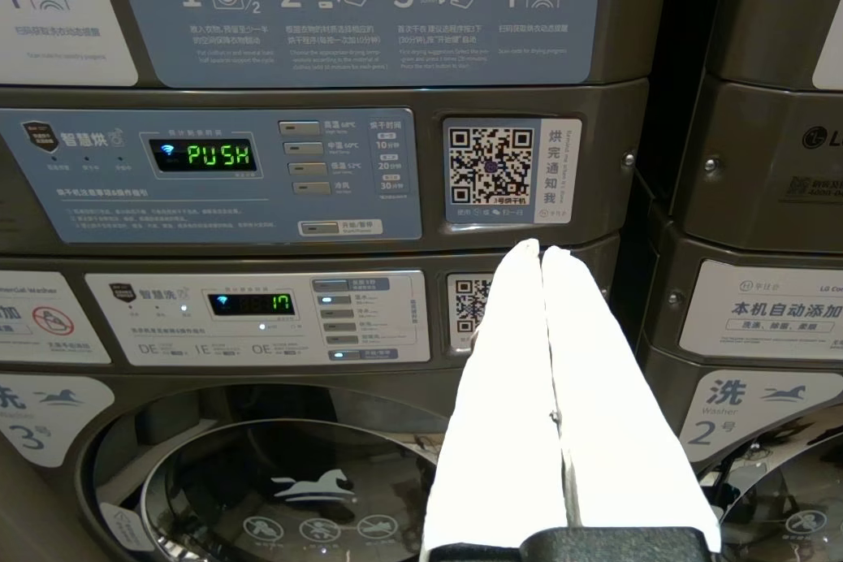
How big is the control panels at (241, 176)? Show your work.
Real size ≈ 28.4 cm
Edges: (24, 176), (417, 176)
Size in pixels = 417 - 24 = 393 px
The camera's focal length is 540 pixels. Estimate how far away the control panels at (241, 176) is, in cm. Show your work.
Distance = focal length · real size / size in pixels = 540 · 28.4 / 393 = 39.0 cm
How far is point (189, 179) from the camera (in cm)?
38.3
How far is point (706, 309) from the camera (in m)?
0.49
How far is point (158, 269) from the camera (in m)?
0.43
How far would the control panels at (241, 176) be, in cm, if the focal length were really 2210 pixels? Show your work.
Distance = focal length · real size / size in pixels = 2210 · 28.4 / 393 = 159.7 cm
